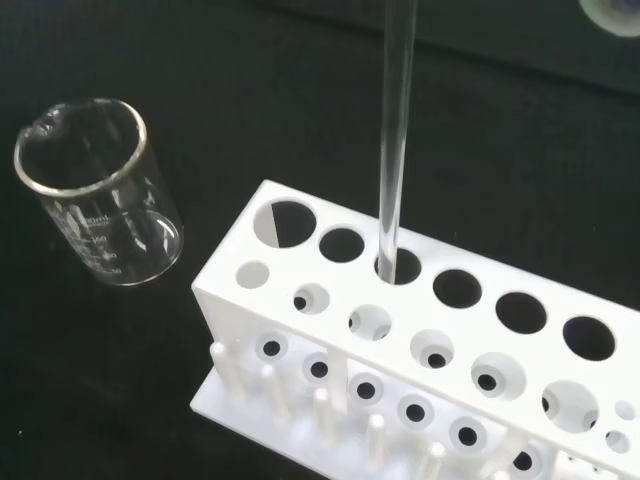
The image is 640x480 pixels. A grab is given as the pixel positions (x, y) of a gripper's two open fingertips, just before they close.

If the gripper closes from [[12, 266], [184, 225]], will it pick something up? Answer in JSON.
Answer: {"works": false, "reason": "slips"}

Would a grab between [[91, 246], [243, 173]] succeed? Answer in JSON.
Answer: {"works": false, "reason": "slips"}

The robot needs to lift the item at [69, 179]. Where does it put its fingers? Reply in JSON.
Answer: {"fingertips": [[17, 208], [171, 144]]}

